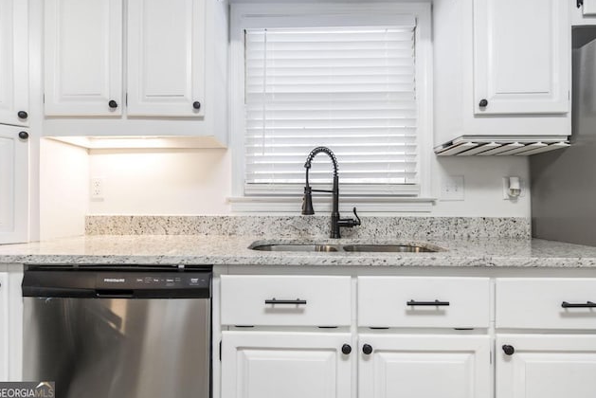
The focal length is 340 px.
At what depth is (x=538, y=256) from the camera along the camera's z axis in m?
1.18

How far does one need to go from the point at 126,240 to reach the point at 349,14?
1.64m

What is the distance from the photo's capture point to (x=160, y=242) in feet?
5.19

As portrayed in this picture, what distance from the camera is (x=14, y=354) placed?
1.22 metres

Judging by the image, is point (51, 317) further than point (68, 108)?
No

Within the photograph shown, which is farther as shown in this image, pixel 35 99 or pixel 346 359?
pixel 35 99

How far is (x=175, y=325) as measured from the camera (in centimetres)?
118

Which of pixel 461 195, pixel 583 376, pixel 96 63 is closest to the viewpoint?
pixel 583 376

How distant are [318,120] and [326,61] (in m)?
0.33

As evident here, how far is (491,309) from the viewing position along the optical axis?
1.16 m

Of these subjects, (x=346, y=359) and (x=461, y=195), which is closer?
(x=346, y=359)

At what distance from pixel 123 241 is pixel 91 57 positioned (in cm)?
83

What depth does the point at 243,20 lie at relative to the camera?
1847 mm

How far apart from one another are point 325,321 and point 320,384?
21cm

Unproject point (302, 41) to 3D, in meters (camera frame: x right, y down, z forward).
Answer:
(0.03, -0.86, 1.85)

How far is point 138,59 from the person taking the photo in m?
1.49

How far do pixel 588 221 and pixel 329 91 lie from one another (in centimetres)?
131

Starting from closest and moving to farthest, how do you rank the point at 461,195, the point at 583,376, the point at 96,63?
the point at 583,376 → the point at 96,63 → the point at 461,195

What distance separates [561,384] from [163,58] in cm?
195

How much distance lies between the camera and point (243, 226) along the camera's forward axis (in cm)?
183

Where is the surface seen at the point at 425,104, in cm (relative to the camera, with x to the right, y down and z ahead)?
(68, -50, 182)

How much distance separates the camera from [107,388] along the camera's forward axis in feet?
3.90

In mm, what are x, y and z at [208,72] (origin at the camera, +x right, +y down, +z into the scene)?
(-397, -563, 1517)
